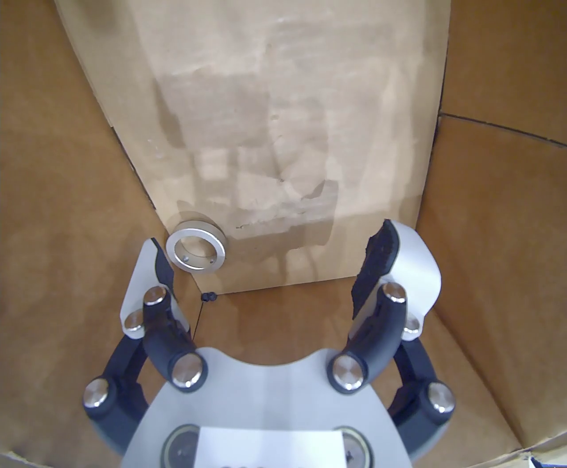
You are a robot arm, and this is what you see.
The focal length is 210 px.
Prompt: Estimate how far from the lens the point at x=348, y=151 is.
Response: 14.3 centimetres

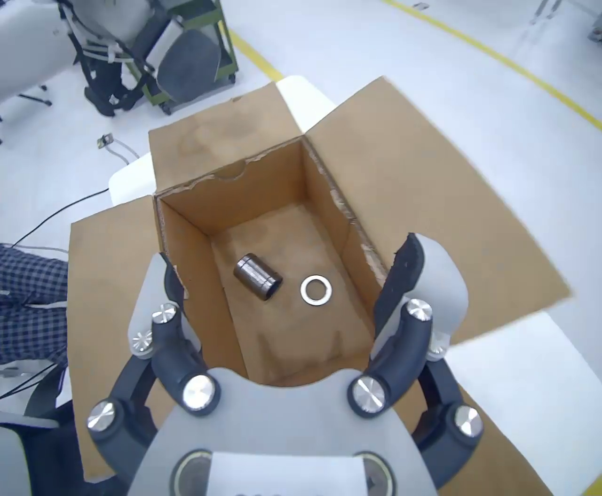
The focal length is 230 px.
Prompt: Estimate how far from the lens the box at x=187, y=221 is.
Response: 37.1 centimetres

